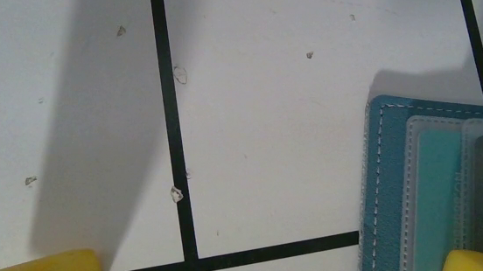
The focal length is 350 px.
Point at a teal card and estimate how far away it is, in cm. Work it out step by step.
Location: (438, 162)
Opposite edges: (414, 239), (453, 239)
Size in the image = 453 - 414 = 39 px
Physical size ≈ 1.1 cm
Distance = focal length · physical size / size in the image = 350 · 1.1 / 39 = 9.9 cm
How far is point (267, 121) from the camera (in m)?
0.104
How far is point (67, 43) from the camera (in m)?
0.103
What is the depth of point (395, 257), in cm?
9.9
